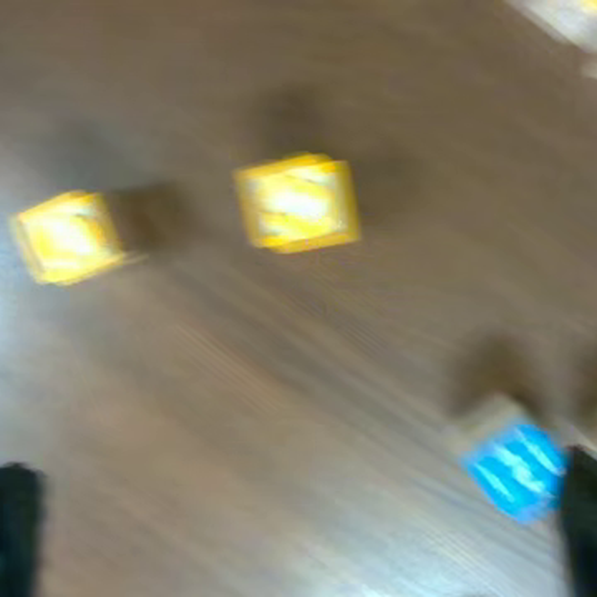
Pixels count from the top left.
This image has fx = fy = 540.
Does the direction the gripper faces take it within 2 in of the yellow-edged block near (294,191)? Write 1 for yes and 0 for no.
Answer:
1
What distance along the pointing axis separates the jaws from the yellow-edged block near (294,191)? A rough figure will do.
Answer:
5 in.
